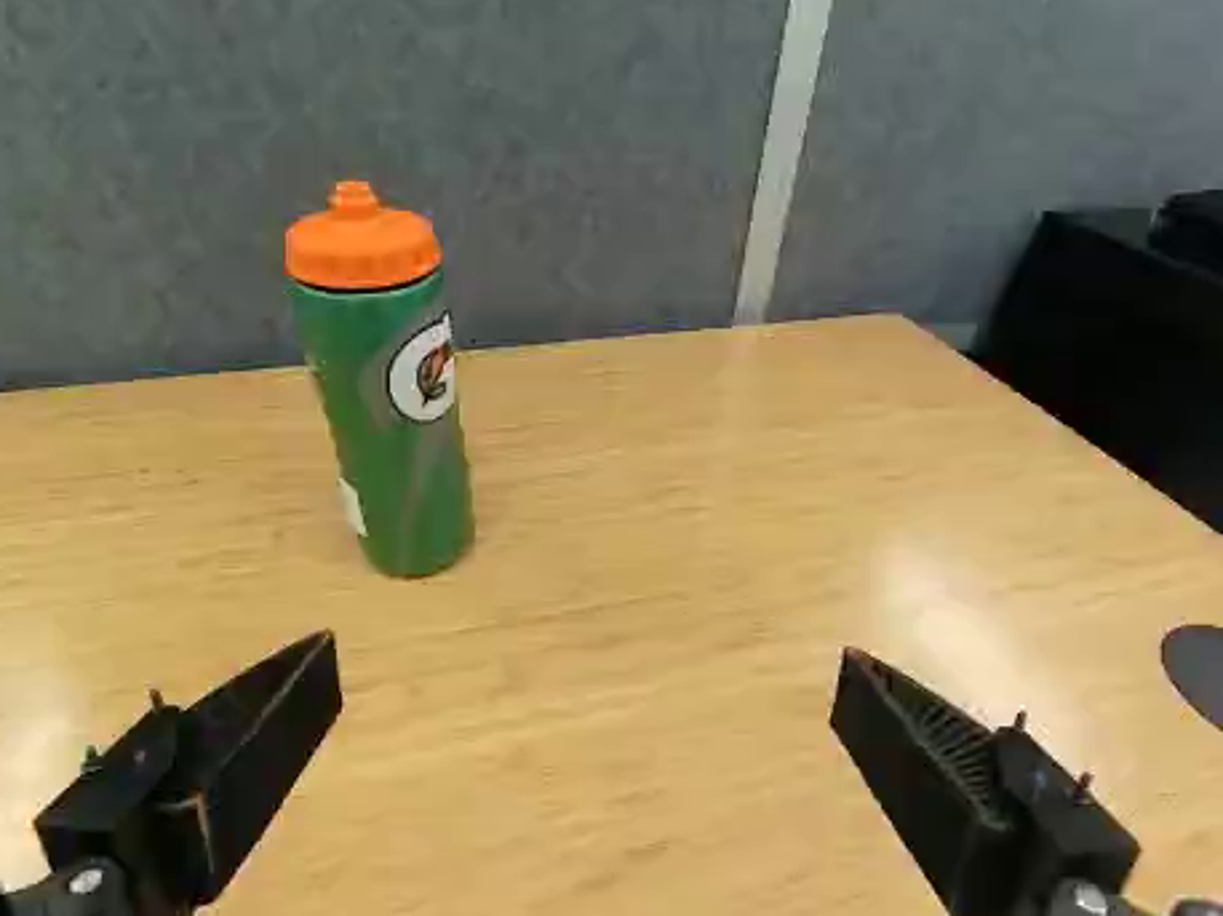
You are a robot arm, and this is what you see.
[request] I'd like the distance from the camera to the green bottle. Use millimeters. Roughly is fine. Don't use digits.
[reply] Three hundred thirty-one millimetres
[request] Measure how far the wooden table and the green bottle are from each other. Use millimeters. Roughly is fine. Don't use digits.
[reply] Two hundred four millimetres
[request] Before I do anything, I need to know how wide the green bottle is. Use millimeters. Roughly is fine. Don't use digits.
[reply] Sixty-eight millimetres
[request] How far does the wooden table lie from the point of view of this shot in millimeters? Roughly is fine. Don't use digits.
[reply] Three hundred four millimetres
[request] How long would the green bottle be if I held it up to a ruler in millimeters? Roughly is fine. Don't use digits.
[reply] Two hundred eighteen millimetres
